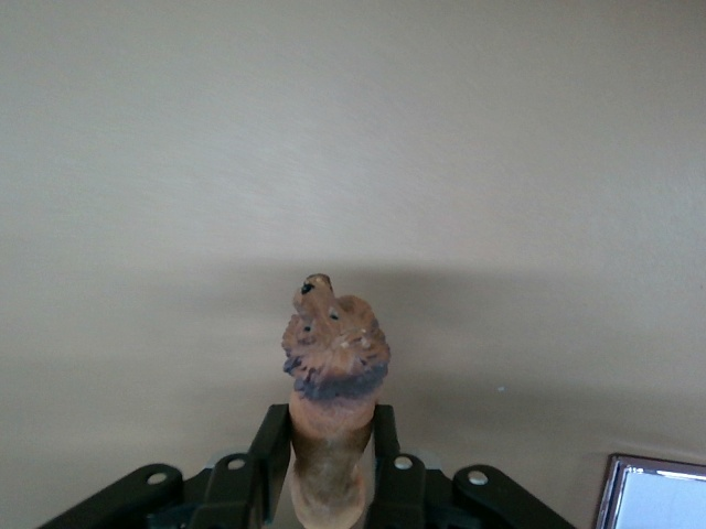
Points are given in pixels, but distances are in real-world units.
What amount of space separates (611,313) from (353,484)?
18.3cm

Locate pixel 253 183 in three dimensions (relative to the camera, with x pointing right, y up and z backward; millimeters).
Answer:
(-56, 47, -232)

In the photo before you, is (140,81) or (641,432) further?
(641,432)

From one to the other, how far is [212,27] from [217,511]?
229 mm

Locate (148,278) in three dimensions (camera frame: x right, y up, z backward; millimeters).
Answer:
(-115, -5, -235)

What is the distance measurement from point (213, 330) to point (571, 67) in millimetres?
246

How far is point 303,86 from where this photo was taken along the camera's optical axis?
22.8cm

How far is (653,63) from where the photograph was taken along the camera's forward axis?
0.23 m

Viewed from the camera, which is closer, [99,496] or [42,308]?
[99,496]

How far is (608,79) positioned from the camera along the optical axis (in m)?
0.23

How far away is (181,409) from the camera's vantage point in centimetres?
24.3

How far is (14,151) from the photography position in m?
0.23

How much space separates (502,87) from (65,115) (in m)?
0.23

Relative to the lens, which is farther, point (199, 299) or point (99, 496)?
point (199, 299)

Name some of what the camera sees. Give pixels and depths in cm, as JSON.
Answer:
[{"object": "lion statue", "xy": [330, 375], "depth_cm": 12.1}]

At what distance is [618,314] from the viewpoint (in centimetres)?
24.6

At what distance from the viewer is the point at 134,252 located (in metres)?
0.23

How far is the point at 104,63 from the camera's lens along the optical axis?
0.22 meters
